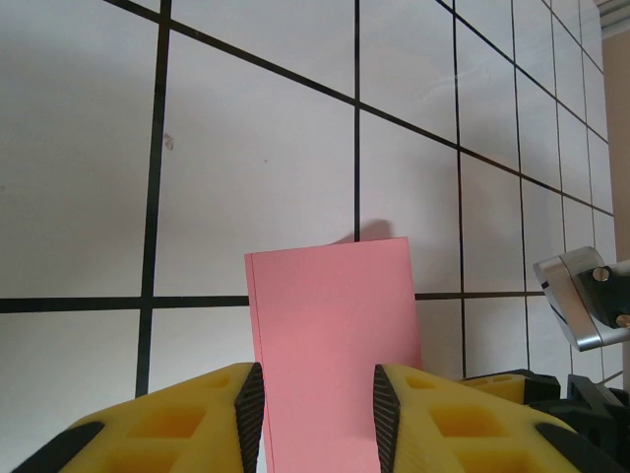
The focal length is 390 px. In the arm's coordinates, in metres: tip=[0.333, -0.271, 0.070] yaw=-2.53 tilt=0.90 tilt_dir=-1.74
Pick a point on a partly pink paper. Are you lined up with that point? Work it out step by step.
Partly pink paper: pixel (333, 305)
Spot straight below the gripper: (203, 350)
Offset right in the picture ~ 0.064 m
Offset up in the picture ~ 0.015 m
Picture right, in the arm's axes = (cos(yaw), sin(yaw)) = (cos(-2.53), sin(-2.53)) = (-0.819, -0.574)
Picture up, in the arm's axes = (-sin(yaw), cos(yaw)) = (0.574, -0.819)
Move = offset right * picture right + offset up * picture up = 0.064 * (-0.819, -0.574) + 0.015 * (0.574, -0.819) = (-0.044, -0.049) m
New position = tip + move = (0.333, -0.271) + (-0.044, -0.049) = (0.289, -0.320) m
Distance to move = sqrt((-0.044)**2 + (-0.049)**2) = 0.066 m
Lined up (within 0.02 m)? 0.066 >= 0.02, so no
